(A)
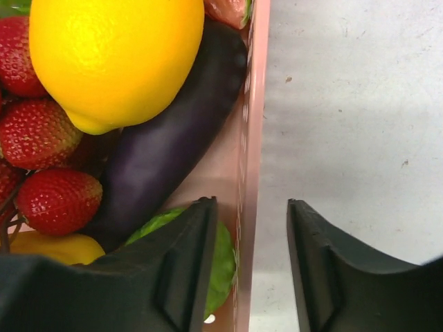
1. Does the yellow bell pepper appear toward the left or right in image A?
left
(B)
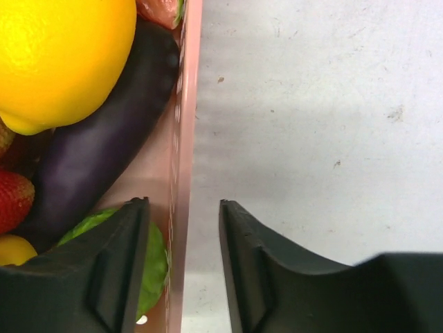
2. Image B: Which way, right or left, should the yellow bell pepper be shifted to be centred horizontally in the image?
right
